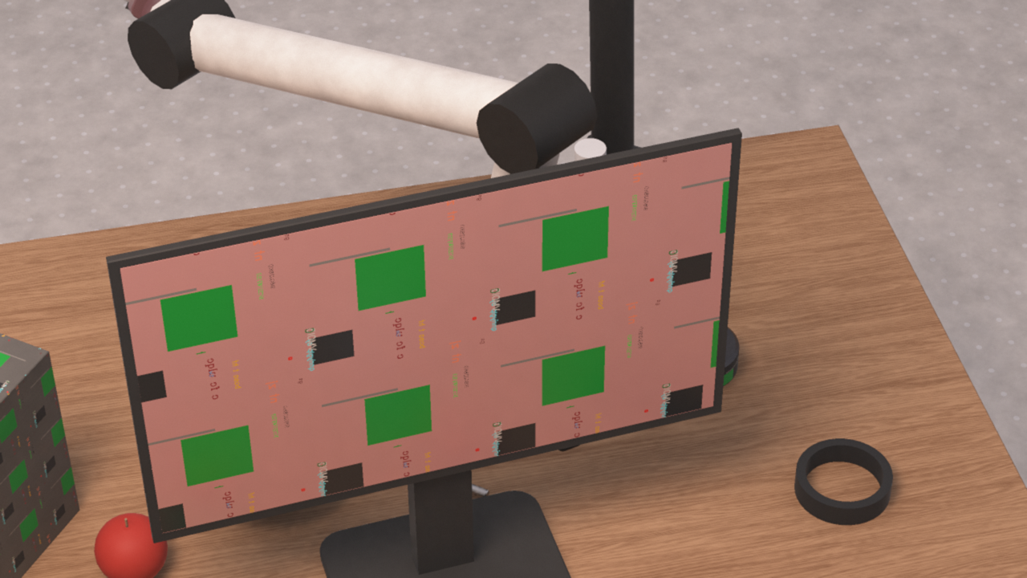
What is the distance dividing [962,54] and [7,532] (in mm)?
2491

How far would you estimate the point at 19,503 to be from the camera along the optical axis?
218.2 centimetres

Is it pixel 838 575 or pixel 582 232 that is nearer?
pixel 582 232

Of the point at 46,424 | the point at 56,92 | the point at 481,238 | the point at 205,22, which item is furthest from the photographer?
the point at 56,92

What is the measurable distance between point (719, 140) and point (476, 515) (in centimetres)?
51.1

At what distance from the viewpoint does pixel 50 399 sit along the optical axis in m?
2.18

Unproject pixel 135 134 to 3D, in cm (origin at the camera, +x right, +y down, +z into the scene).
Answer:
(-65.6, -26.8, 405.8)

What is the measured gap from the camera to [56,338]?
2475mm

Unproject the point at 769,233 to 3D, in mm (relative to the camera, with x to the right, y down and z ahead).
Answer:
(285, -62, 2593)

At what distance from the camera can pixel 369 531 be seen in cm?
225.5

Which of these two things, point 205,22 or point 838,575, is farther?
point 205,22

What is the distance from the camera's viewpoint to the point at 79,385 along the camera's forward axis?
242.1 centimetres

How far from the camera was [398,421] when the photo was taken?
2.06 m

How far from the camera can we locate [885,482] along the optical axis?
7.480ft

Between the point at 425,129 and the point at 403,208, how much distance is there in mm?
2176

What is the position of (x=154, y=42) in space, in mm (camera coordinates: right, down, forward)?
(-374, -256, 2434)

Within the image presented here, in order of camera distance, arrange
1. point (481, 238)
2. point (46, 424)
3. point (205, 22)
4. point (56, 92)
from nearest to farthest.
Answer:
point (481, 238)
point (46, 424)
point (205, 22)
point (56, 92)

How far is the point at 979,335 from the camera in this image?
12.028 ft

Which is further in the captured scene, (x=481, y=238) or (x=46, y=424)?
(x=46, y=424)

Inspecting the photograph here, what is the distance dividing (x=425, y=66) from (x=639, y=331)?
410 millimetres

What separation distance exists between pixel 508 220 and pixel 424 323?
0.398 ft

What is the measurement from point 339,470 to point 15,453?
312 mm

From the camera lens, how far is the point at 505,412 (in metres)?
2.09
